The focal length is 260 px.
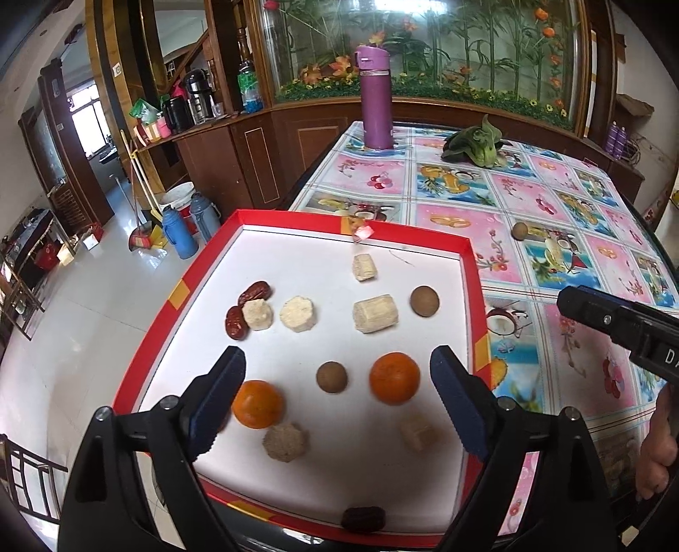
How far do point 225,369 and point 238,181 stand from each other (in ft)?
4.964

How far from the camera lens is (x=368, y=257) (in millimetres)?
230

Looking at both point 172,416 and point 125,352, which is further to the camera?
point 125,352

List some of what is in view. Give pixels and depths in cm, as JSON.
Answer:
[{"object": "purple flask", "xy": [376, 99], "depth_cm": 40.9}, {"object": "leafy green vegetable", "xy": [473, 146], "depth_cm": 38.8}, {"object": "red-rimmed white tray", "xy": [471, 297], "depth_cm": 20.7}]

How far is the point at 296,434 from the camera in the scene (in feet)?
0.449

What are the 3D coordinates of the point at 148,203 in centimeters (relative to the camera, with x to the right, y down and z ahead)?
(-147.6, -59.9, 158.8)

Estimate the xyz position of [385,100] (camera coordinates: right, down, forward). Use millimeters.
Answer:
(95, -347, 414)

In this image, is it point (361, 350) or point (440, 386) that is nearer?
point (440, 386)

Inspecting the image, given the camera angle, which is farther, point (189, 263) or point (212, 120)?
point (189, 263)

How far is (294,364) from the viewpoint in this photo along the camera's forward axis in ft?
0.610

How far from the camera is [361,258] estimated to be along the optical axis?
0.230 meters

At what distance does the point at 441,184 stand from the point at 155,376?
1.446 feet

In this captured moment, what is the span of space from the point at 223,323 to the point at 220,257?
3.37 inches

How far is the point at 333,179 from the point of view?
15.17 inches

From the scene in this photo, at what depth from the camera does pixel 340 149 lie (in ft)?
1.531

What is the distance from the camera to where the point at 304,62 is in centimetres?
99.6

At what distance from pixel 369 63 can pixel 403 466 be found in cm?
55.9

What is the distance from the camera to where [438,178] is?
38.1 cm
